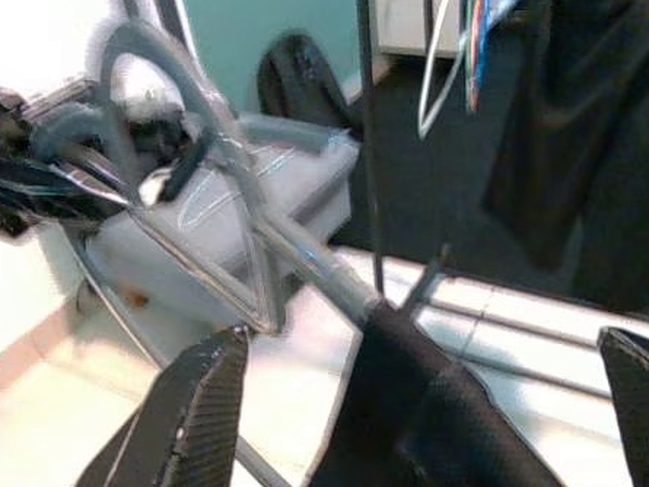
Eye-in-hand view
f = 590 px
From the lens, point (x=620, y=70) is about 23.7 in away.
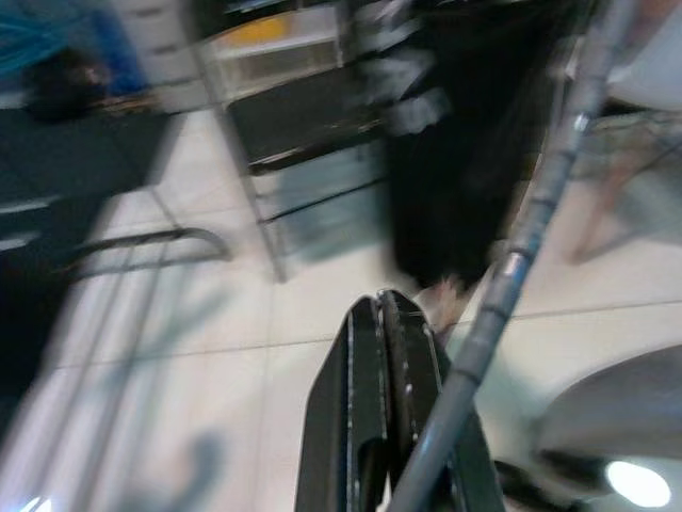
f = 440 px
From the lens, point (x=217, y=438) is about 35.1 in away.
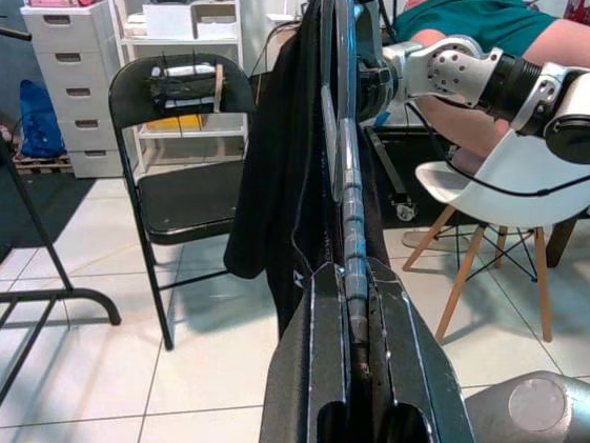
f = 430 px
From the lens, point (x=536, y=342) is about 48.2 in away.
